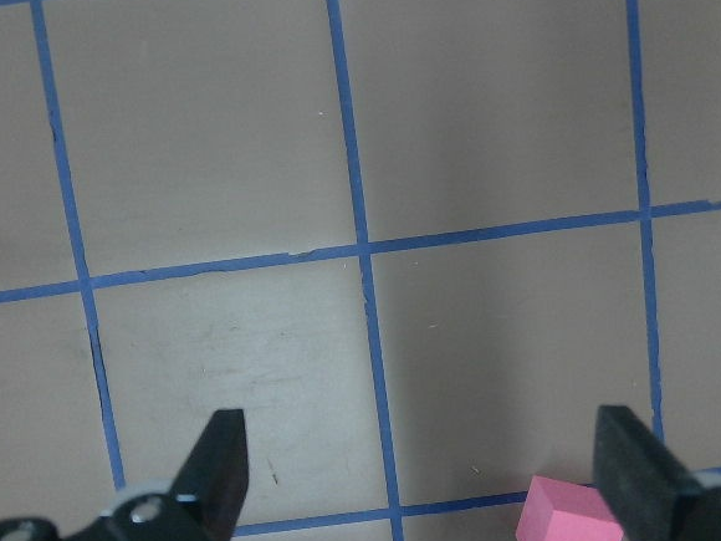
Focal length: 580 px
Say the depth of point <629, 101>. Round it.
0.47 m
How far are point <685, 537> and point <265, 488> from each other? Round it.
0.47 m
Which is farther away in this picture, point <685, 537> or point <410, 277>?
Point <410, 277>
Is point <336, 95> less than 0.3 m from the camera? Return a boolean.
False
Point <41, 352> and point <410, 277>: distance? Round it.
0.32 m
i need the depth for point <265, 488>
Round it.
0.52 m
